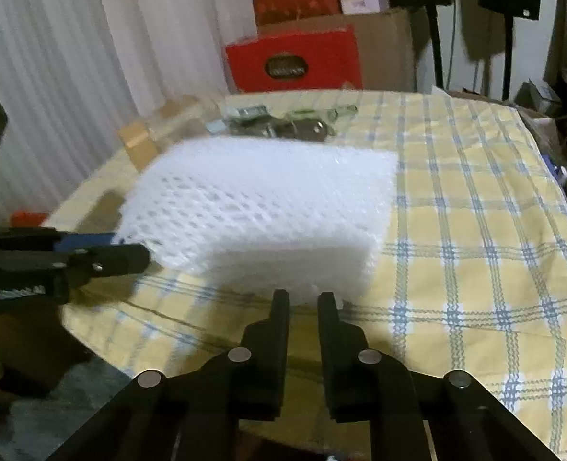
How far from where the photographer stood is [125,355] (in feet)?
0.506

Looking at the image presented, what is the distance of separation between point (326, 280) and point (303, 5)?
70.7cm

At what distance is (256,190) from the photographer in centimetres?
17.6

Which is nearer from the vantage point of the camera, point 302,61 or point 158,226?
point 158,226

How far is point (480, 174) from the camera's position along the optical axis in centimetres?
20.0

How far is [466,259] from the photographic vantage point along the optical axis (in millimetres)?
152

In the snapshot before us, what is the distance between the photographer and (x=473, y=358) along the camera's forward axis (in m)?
0.109

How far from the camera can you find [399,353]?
12.5 cm

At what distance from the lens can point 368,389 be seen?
6.8cm

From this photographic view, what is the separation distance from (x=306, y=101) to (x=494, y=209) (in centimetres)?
28.2

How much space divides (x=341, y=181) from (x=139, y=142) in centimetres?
21.8

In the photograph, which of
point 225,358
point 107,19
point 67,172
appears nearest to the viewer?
point 225,358

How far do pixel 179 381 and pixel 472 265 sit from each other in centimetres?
16.2

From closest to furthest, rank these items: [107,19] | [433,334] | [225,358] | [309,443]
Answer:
[225,358], [309,443], [433,334], [107,19]

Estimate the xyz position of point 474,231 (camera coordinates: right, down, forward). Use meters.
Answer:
(0.125, 0.001, 0.165)

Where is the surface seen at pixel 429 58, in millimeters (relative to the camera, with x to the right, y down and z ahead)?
(487, -583, 787)

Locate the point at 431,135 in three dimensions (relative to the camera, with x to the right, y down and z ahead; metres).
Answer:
(0.145, -0.092, 0.253)

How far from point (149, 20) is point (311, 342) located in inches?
24.41

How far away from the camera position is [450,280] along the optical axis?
0.146 m

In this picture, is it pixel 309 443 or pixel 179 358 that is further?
pixel 179 358

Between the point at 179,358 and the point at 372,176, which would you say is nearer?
the point at 179,358

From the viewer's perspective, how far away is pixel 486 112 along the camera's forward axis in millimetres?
257

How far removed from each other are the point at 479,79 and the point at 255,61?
2.510 ft
